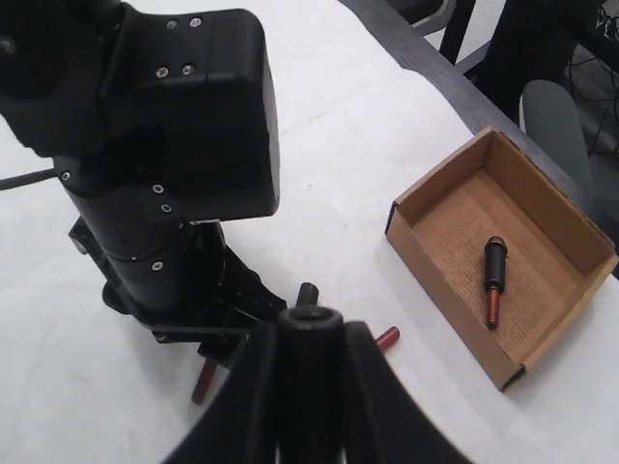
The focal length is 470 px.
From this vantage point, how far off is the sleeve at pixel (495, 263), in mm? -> approx. 382 millimeters
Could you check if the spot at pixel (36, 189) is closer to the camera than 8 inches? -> no
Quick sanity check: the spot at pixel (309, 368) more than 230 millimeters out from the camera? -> no
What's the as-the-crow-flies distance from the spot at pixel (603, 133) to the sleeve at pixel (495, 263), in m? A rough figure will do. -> approx. 1.35 meters
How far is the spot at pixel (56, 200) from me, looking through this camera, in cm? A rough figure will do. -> approx. 40 centimeters
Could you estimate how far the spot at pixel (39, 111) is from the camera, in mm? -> approx. 170 millimeters
